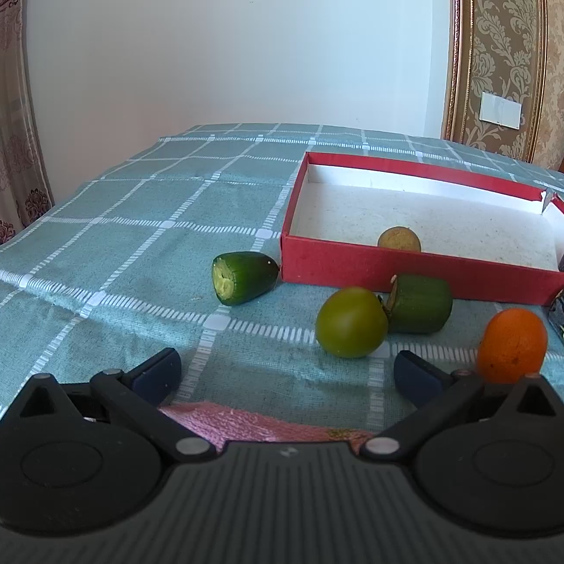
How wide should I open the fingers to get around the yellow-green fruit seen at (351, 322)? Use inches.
approx. 1.3 inches

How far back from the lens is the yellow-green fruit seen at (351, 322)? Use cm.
approx. 14.4 centimetres

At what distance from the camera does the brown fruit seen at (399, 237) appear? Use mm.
approx. 203 millimetres

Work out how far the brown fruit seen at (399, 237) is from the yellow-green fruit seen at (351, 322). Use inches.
approx. 3.4 inches

